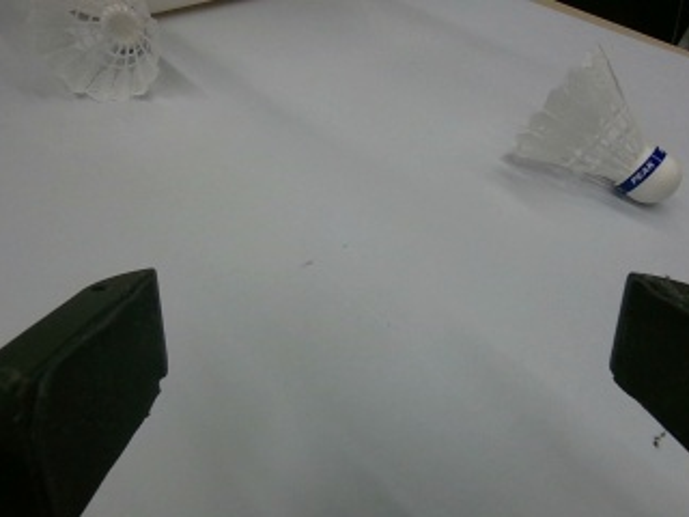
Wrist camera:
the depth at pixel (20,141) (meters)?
Looks like 0.228 m.
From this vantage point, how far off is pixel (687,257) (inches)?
It's roughly 8.5 in from the lens.
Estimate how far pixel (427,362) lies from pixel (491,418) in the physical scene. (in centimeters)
Approximately 2.8 cm.
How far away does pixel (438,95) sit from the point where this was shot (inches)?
It's roughly 11.6 in from the lens.
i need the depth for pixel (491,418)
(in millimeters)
153 mm.
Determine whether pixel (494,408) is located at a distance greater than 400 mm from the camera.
No
